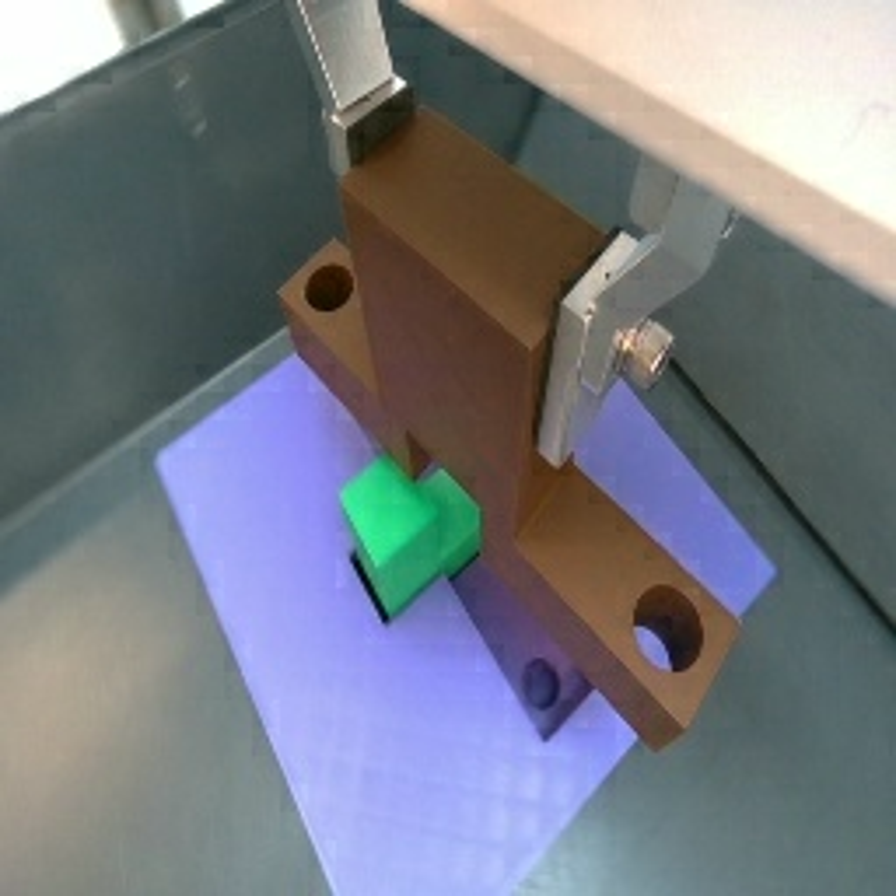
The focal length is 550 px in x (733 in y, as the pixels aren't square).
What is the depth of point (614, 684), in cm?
16.7
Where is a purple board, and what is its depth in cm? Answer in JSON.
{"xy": [407, 754], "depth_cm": 23.9}
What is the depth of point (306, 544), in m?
0.274
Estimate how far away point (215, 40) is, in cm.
29.1
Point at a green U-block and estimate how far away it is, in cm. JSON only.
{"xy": [407, 533], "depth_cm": 21.9}
